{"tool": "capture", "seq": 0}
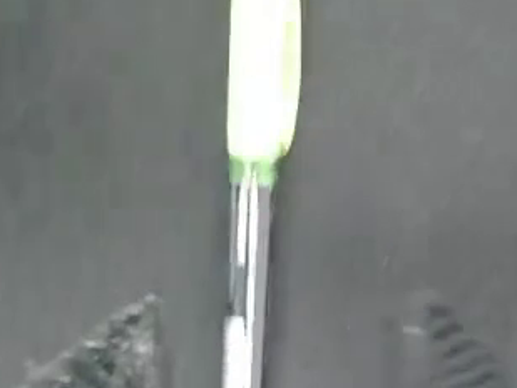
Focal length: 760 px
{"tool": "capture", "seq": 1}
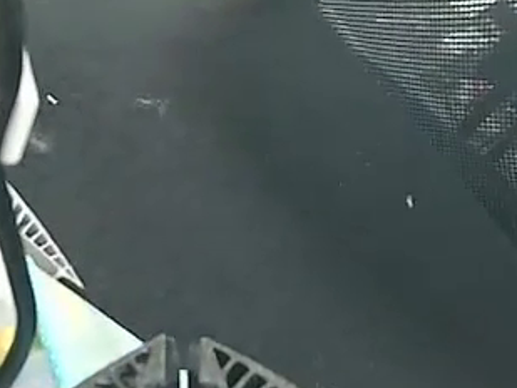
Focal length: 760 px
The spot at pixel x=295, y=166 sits 48.0 cm from the camera.
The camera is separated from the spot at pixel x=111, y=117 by 44.7 cm.
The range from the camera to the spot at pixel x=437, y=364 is 42.7 cm.
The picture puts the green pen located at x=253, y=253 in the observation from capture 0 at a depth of 17.8 cm.
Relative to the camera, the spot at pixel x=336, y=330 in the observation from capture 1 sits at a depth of 41.5 cm.
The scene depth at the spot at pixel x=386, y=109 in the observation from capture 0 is 17.9 cm.
